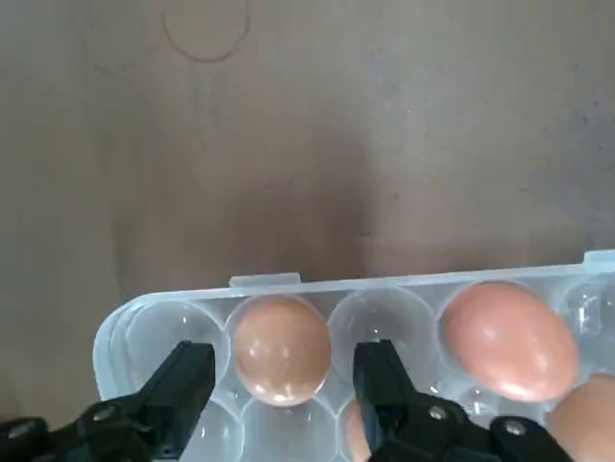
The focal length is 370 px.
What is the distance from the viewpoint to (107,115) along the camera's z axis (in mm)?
183

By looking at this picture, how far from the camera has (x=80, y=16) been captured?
175 mm

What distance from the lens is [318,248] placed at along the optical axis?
0.612 feet

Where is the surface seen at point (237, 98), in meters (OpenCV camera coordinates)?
(-0.035, -0.065, 0.176)

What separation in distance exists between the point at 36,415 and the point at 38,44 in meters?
0.206

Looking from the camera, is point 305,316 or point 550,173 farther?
point 550,173

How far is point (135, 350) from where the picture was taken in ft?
0.575

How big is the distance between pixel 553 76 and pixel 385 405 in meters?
0.159

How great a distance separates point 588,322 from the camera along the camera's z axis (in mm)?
168

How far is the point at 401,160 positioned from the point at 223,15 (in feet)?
0.348

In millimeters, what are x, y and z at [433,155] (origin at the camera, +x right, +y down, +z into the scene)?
(58, -37, 174)

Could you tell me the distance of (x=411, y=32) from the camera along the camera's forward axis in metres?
0.165

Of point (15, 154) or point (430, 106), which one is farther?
point (15, 154)

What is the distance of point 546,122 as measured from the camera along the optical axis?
0.548ft

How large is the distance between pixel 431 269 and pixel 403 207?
34 mm

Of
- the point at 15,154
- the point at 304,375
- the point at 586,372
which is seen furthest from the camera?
the point at 15,154

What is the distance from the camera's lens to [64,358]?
8.28 inches

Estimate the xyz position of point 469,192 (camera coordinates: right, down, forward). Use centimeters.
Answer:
(7.5, -2.0, 17.6)

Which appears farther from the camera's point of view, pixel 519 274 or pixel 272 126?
pixel 272 126

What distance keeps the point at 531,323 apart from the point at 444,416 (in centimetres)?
7.0

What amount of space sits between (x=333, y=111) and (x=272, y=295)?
0.090 meters

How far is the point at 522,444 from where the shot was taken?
8.1cm

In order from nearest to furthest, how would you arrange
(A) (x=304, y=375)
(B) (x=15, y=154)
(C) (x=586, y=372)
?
(A) (x=304, y=375) → (C) (x=586, y=372) → (B) (x=15, y=154)
